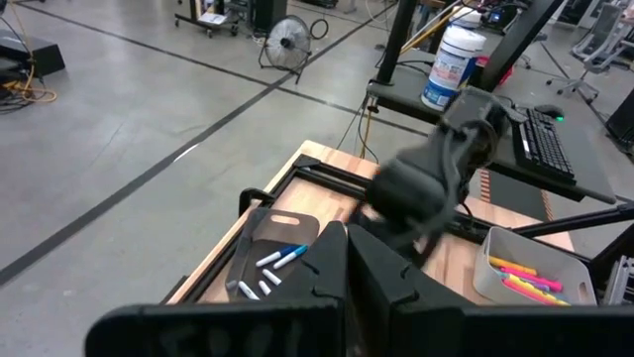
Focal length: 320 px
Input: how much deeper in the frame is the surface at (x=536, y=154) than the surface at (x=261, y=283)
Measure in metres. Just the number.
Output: 0.4
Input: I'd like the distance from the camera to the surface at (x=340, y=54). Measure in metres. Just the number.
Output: 4.1
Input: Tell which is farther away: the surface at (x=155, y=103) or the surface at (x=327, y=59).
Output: surface at (x=327, y=59)
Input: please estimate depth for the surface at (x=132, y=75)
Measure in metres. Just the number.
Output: 2.9
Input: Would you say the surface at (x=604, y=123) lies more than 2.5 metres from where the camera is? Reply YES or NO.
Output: YES
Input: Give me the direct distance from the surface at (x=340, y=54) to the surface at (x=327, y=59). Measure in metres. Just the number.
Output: 0.3
